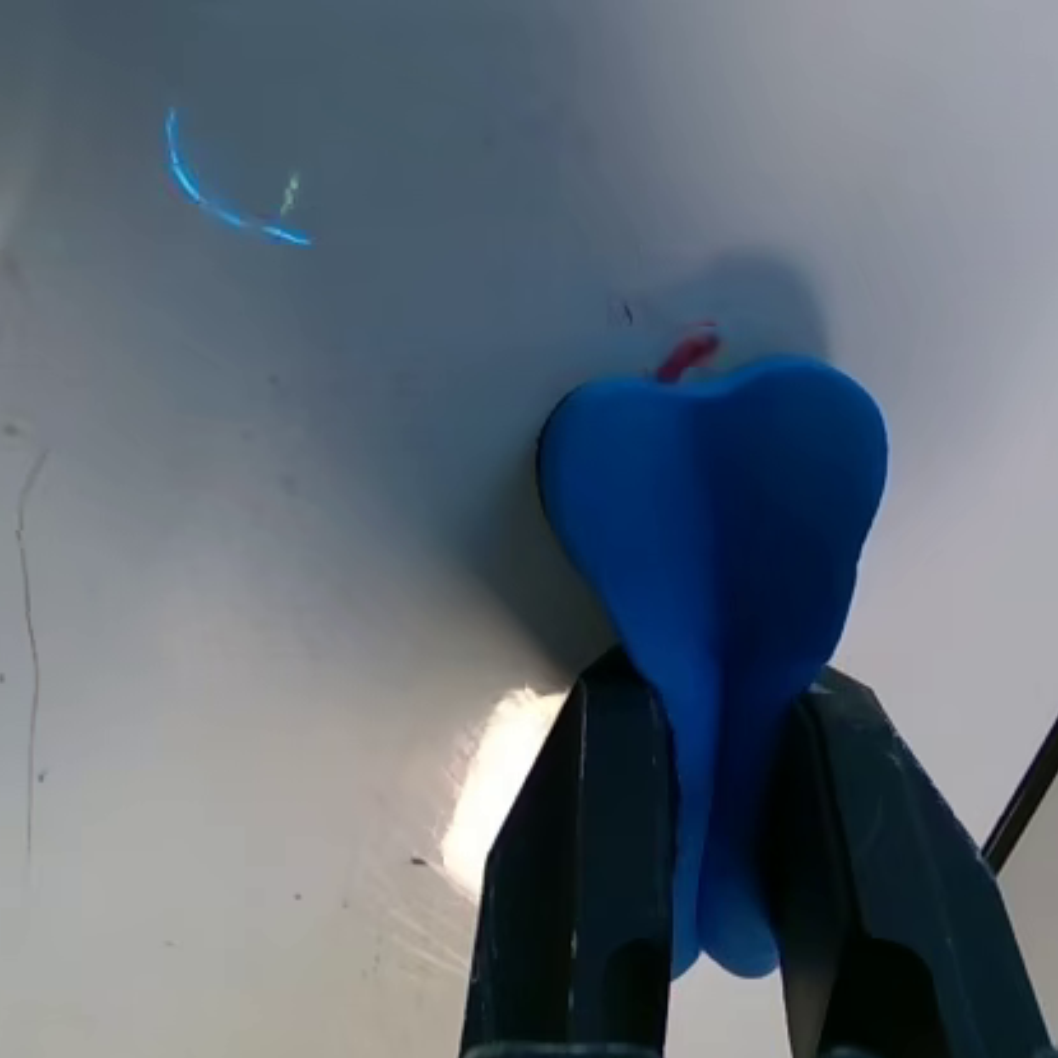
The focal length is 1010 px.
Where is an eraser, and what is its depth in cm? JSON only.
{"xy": [720, 511], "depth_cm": 10.5}
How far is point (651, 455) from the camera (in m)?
0.103
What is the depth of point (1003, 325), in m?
0.129
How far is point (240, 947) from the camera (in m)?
0.153
